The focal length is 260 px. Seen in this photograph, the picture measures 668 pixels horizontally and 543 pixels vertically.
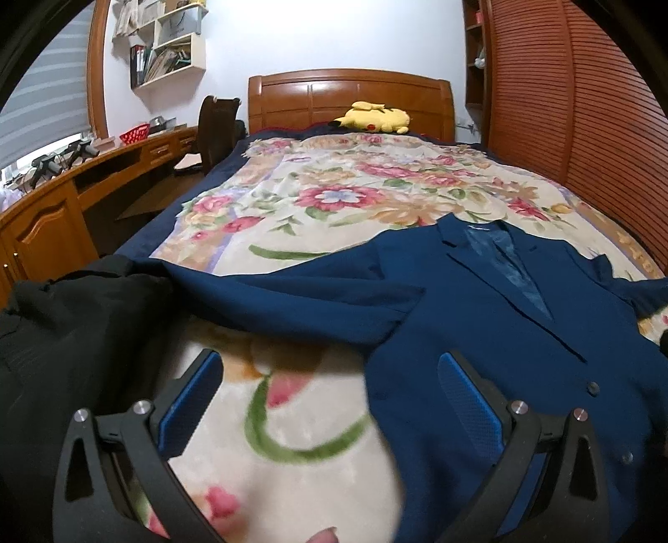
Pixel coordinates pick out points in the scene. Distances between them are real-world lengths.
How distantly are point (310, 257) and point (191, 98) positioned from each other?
196.6 centimetres

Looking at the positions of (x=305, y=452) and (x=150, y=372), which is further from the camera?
(x=150, y=372)

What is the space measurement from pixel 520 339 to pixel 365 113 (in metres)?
1.542

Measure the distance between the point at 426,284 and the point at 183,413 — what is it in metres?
0.274

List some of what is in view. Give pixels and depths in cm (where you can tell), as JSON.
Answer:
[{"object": "slatted wardrobe", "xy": [564, 109]}, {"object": "bedspread", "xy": [292, 180], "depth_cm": 71.8}, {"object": "jacket", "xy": [480, 318], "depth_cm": 24.5}, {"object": "yellow plush toy", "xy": [374, 117], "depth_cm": 132.5}, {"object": "wooden headboard", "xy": [351, 96], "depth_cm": 142.4}, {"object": "wooden desk", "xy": [84, 184]}]

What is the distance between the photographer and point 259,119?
4.791 feet

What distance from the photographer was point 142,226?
885 mm

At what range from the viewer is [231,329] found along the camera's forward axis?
10.17 inches

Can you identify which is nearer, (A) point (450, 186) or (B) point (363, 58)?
(A) point (450, 186)

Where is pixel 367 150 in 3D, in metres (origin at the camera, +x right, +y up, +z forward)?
(0.173, 0.624, 1.152)

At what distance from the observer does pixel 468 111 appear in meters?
1.532

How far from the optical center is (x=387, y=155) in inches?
43.17

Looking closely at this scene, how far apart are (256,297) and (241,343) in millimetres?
64

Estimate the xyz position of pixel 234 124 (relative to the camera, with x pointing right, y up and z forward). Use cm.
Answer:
(-55.7, 87.5, 120.6)

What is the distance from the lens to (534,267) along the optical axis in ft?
1.083

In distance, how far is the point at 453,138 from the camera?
62.80 inches

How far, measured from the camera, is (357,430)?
6.92 inches

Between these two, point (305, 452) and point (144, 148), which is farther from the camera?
point (144, 148)
